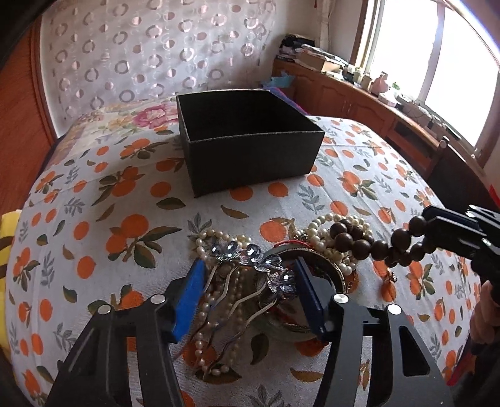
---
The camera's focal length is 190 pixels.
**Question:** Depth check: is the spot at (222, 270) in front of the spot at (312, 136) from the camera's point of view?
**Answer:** Yes

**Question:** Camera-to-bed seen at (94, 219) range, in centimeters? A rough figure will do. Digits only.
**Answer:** 14

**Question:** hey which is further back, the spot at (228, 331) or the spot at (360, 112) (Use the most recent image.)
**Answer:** spot at (360, 112)

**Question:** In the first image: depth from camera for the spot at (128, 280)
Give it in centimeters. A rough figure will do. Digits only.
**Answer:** 11

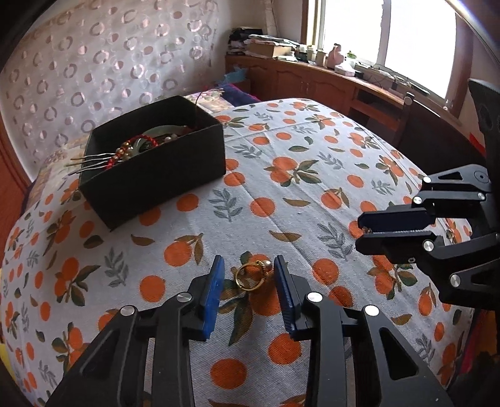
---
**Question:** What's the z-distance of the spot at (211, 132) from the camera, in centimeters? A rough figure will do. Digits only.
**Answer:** 14

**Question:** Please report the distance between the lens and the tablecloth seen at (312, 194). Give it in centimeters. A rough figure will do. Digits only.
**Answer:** 17

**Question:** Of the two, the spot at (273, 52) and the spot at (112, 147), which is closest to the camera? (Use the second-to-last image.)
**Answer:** spot at (112, 147)

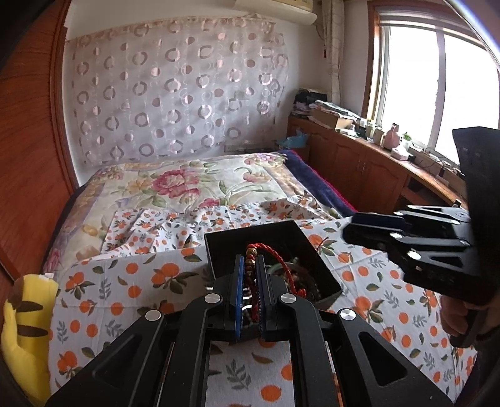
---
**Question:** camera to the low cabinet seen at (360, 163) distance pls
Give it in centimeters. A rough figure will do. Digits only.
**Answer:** 130

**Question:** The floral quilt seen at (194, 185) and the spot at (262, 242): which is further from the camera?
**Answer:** floral quilt seen at (194, 185)

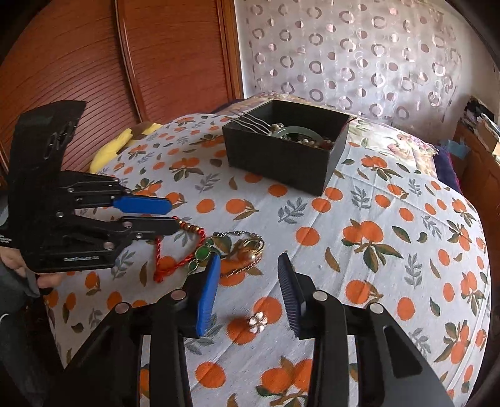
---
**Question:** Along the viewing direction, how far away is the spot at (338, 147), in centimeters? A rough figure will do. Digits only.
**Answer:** 19

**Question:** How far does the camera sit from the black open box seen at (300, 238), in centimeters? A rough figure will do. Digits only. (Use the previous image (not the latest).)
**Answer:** 25

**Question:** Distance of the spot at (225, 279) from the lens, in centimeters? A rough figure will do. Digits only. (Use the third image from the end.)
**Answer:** 12

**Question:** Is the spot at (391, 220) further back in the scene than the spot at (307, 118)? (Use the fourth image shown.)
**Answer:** No

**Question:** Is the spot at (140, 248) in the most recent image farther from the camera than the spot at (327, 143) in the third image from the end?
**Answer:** No

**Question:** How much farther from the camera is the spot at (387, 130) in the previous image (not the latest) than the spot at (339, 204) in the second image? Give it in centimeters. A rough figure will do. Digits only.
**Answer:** 111

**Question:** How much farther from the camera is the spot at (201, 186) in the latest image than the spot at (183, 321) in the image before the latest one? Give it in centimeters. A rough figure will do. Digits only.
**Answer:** 17

